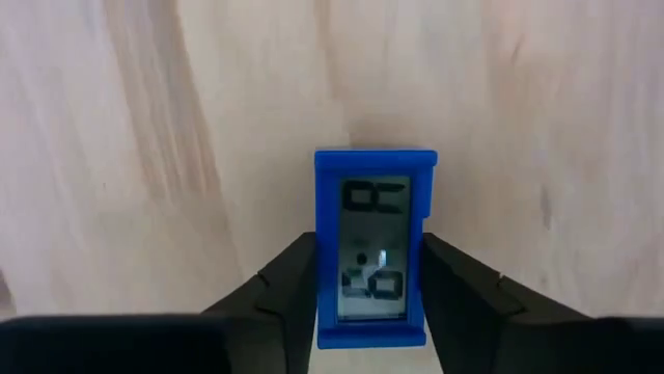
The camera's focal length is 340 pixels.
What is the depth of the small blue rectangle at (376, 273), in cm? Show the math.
True span ≈ 5.9 cm
Endpoints: (376, 150), (376, 347)
Span in pixels = 347 - 150 = 197 px
Depth = focal length × true span / span in pixels = 340 × 5.9 / 197 = 10.2 cm
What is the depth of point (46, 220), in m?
0.12
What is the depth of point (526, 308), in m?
0.06
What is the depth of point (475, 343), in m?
0.07
